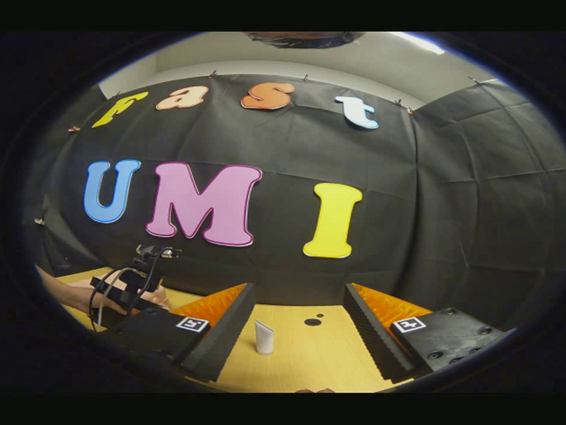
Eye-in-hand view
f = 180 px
Report the depth value at the spot at (x=308, y=319). Answer in a sentence.
That's 502 mm.

How much more distant than the white tube near (x=264, y=337) is the spot at (x=349, y=185)? Answer in a sentence.
The spot at (x=349, y=185) sits 289 mm further back.

Which of the spot at (x=313, y=290) or the spot at (x=206, y=144) is the shorter distance from the camera? Answer in a sentence.
The spot at (x=206, y=144) is the nearer one.

